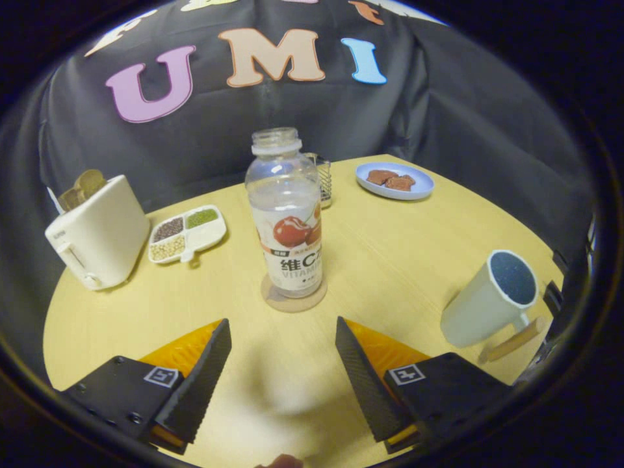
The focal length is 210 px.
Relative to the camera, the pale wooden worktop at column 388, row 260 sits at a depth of 11 inches.
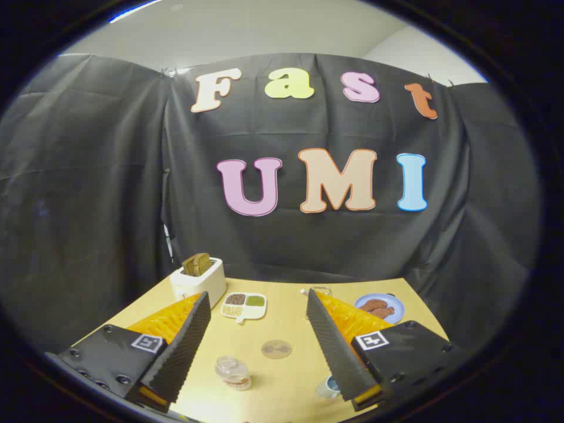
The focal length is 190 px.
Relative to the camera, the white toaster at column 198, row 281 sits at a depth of 20 inches.
